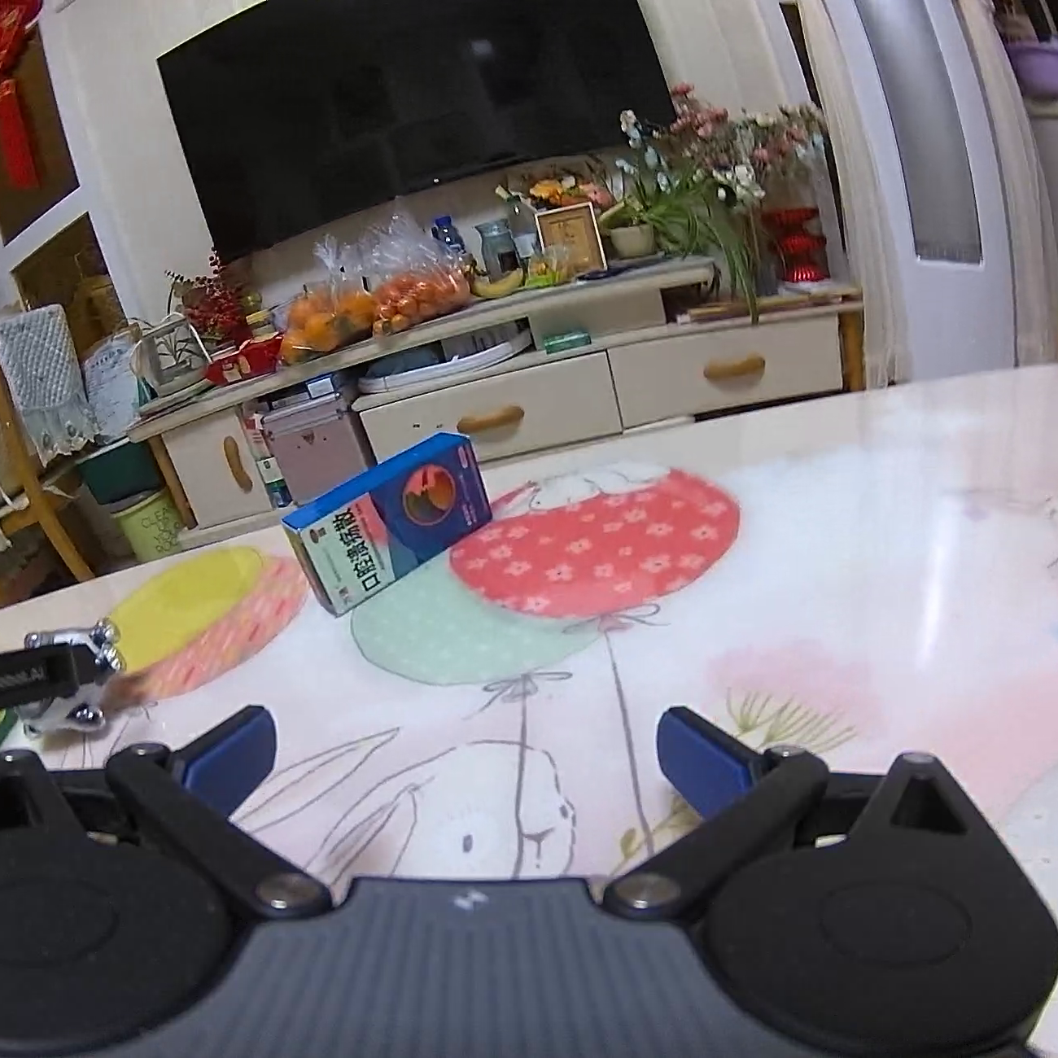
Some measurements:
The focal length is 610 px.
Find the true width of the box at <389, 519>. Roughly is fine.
Around 6 cm across.
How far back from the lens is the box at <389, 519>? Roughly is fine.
The camera is 30 cm from the box at <389, 519>.
